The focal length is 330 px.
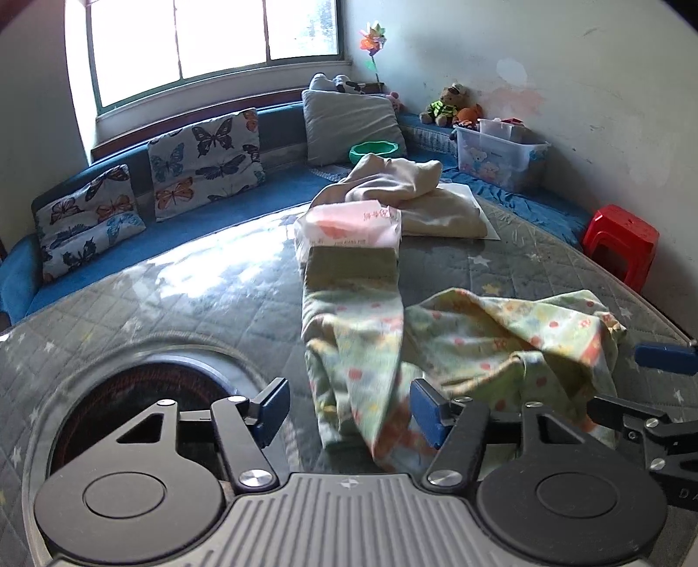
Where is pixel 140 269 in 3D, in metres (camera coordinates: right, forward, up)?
(-0.328, 0.427, 0.059)

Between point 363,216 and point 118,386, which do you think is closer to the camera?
point 118,386

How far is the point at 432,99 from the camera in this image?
1.751 m

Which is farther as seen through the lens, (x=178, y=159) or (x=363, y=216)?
(x=178, y=159)

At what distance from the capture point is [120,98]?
5.152 ft

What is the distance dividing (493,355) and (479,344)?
1.6 centimetres

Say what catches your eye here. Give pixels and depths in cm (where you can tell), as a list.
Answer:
- grey quilted table (210, 271): 40.8 cm
- wide multi-pane window (210, 44)

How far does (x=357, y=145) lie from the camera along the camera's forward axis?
66.68 inches

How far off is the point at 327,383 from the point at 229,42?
2782 mm

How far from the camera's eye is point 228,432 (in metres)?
0.079

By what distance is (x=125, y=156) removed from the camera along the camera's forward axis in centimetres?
126.1

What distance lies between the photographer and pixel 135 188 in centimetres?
134.8

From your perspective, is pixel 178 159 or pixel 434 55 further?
pixel 434 55

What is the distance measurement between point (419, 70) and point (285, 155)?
109.1 centimetres

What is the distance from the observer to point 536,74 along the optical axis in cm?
109.5

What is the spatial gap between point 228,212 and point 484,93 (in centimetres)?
150.9

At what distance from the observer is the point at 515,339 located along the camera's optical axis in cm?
25.1

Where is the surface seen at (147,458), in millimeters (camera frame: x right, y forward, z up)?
(-48, 60, -36)
